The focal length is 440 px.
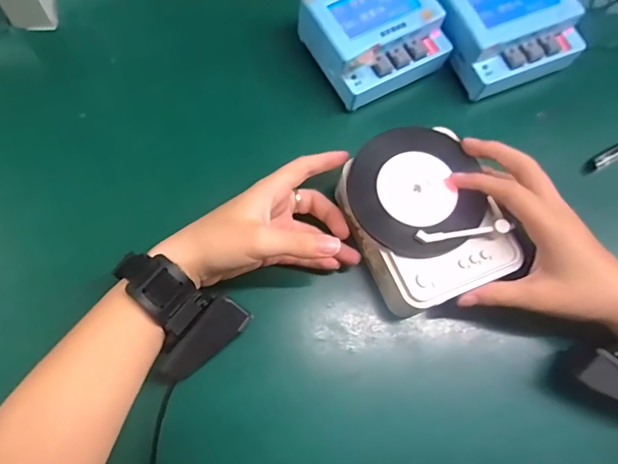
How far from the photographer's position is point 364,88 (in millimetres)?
392

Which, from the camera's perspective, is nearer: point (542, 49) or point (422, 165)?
point (422, 165)

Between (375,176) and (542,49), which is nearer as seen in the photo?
(375,176)

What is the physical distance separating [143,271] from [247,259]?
6.9cm

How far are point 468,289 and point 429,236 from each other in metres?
0.05

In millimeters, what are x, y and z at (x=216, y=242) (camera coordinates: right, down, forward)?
(-62, 7, 287)

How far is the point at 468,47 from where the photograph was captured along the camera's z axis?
0.41m

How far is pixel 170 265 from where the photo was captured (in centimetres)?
28.9

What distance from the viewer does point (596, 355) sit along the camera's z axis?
0.32 m

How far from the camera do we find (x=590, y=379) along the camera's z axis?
32.0cm

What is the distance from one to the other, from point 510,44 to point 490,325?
9.41 inches

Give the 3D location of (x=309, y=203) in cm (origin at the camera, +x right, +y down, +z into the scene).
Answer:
(-0.1, -2.1, 35.5)

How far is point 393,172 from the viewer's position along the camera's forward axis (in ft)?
1.13

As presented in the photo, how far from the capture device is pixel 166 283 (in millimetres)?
286

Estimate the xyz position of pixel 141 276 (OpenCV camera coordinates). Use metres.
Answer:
(-0.111, 0.030, 0.282)

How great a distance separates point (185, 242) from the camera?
11.53 inches

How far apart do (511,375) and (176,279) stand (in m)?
0.28

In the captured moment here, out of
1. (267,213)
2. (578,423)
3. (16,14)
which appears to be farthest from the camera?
(16,14)

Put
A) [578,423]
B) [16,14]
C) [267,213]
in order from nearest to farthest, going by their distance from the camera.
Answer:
[267,213], [578,423], [16,14]

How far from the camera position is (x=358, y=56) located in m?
0.38

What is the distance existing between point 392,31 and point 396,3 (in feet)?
0.11

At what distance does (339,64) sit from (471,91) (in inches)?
4.91
